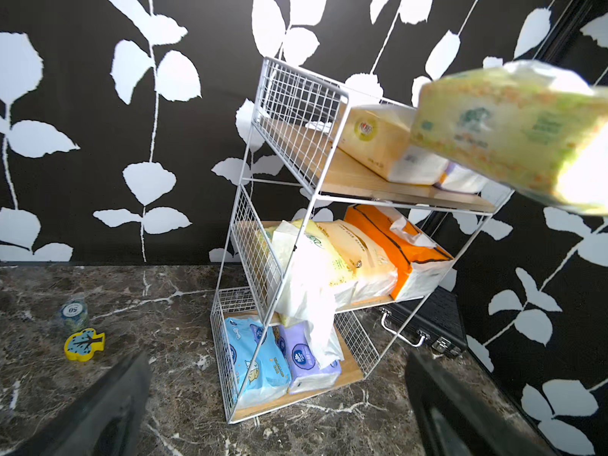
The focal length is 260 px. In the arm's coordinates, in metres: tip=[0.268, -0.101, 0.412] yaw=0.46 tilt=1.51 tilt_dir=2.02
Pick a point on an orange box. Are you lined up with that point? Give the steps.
Orange box: pixel (396, 240)
Where the gripper would land, going straight down: below the image
Gap right in the image ≈ 0.202 m
Gap up in the image ≈ 0.263 m
Image right, in the arm's axes = (cos(yaw), sin(yaw)) = (cos(0.46), sin(0.46)) = (0.896, 0.444)
Image up, in the arm's axes = (-sin(yaw), cos(yaw)) = (-0.444, 0.896)
Move = gap right · image right + gap up · image up = 0.202 · (0.896, 0.444) + 0.263 · (-0.444, 0.896) = (0.064, 0.325) m
Goal = tip + move = (0.268, -0.101) + (0.064, 0.325) = (0.332, 0.224) m
Length of the move = √(0.064² + 0.325²) = 0.331 m
Lined up (within 0.02 m)? 0.331 ≥ 0.02, so no
